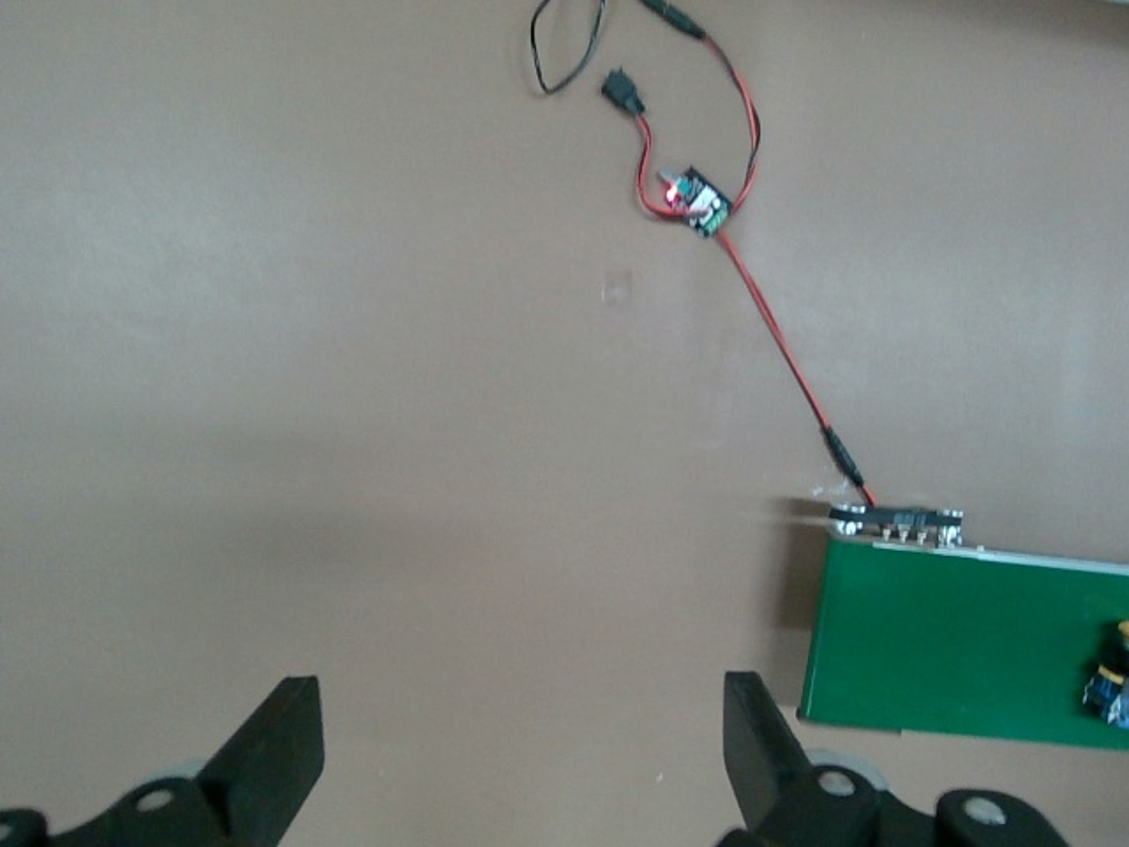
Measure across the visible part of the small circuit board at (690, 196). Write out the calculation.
Actual span: about 6.4 cm
Endpoints: (664, 171), (721, 224)
Span in the image = sqrt((721 - 664)^2 + (224 - 171)^2) = 78 px
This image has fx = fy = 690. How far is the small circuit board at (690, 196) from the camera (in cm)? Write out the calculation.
Distance from the camera = focal length * actual span / span in the image = 690 * 6.4 / 78 = 56.6 cm
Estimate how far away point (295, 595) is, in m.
0.589
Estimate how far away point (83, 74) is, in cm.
53.7
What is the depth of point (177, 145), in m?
0.545
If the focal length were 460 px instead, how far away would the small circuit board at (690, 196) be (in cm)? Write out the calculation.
Distance from the camera = focal length * actual span / span in the image = 460 * 6.4 / 78 = 37.7 cm
